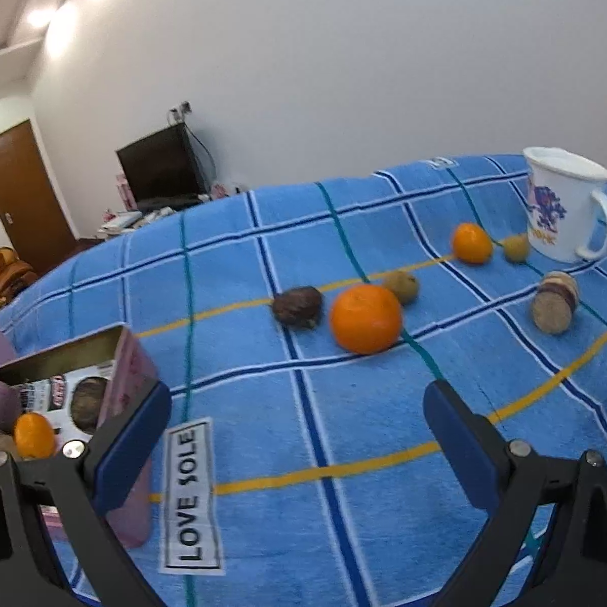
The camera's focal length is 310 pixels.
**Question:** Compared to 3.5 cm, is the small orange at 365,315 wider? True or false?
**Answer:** True

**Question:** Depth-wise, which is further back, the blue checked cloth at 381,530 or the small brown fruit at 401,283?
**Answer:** The small brown fruit

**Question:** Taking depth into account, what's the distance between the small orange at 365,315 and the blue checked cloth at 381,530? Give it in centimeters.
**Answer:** About 12.5 cm

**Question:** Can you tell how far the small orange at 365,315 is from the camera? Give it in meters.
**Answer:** About 0.190 m

